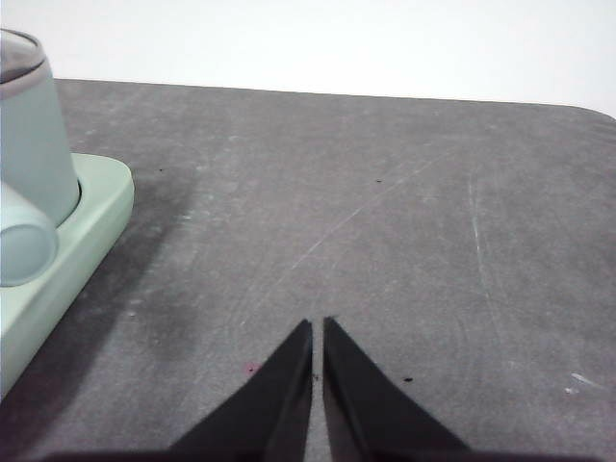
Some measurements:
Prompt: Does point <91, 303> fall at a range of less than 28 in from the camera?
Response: yes

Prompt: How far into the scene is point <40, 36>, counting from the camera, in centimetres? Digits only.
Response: 67.4

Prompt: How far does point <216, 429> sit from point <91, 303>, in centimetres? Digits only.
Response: 25.5

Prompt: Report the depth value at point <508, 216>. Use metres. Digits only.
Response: 0.412

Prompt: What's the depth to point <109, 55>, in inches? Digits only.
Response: 27.0

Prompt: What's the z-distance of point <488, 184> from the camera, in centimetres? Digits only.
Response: 46.7

